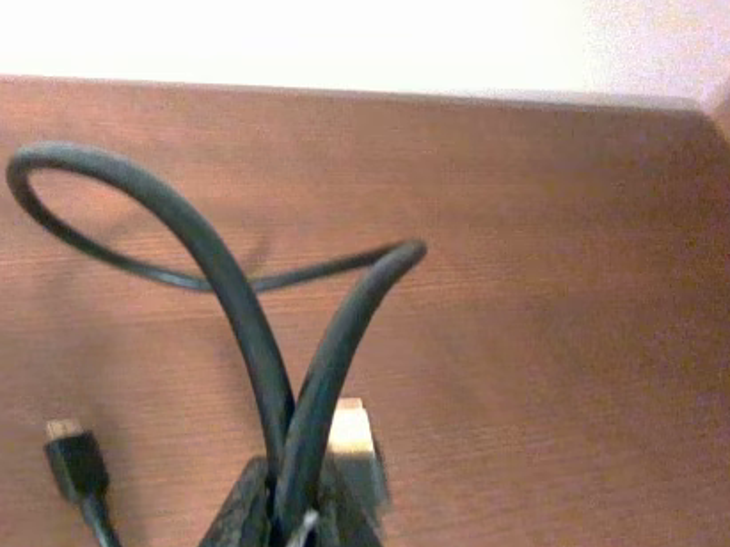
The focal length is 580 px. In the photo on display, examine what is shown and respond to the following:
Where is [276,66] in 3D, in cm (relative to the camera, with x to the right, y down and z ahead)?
(-5.0, -11.5, 32.0)

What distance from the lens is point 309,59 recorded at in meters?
0.322

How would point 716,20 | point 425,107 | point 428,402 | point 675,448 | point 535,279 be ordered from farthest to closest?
point 716,20 > point 425,107 > point 535,279 > point 675,448 > point 428,402

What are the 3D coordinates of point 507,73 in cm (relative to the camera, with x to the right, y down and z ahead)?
(8.7, -12.4, 37.5)

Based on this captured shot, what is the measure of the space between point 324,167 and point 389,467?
5.87 inches

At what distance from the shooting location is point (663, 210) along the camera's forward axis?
355 mm

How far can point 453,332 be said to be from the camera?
0.839ft

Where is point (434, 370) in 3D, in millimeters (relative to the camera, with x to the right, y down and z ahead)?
(27, 40, 241)

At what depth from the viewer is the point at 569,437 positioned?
0.800 ft

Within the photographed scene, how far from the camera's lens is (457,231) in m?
0.292

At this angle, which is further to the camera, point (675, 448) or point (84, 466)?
point (675, 448)

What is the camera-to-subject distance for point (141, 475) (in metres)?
0.181

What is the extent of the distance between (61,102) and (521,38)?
0.847 feet

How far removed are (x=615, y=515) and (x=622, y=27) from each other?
28.4 centimetres

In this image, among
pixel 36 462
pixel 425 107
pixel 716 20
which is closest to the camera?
pixel 36 462

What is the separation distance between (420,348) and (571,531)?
0.087 metres

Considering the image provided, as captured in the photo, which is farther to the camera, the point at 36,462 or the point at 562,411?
the point at 562,411

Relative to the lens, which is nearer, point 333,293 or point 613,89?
point 333,293

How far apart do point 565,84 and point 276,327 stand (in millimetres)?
278

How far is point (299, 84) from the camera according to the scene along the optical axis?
329 millimetres

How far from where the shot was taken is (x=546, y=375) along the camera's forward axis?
0.846ft

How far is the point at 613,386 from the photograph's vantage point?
0.875ft

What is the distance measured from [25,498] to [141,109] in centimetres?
18.6
